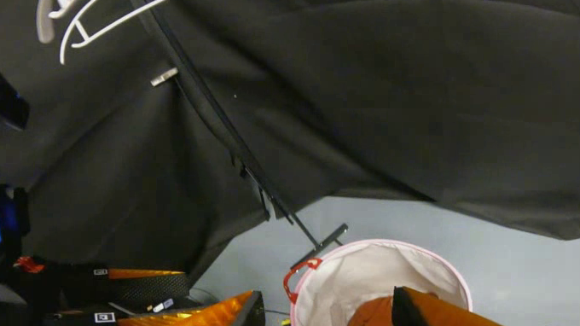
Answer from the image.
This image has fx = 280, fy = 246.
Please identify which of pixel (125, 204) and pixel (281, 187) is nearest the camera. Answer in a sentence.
Of pixel (125, 204) and pixel (281, 187), the shallower in depth is pixel (125, 204).

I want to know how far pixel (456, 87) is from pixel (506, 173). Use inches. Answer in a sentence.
A string stretched from pixel (456, 87) to pixel (506, 173) would measure 13.6 in.

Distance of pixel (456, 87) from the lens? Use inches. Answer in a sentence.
The estimated depth of pixel (456, 87) from the camera is 19.8 in.

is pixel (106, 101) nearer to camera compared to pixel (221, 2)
No

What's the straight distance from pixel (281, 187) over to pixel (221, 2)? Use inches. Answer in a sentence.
distance from pixel (281, 187) to pixel (221, 2) is roughly 35.9 in

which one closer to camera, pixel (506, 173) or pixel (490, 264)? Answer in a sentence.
Between pixel (490, 264) and pixel (506, 173), the nearer to the camera turns out to be pixel (506, 173).

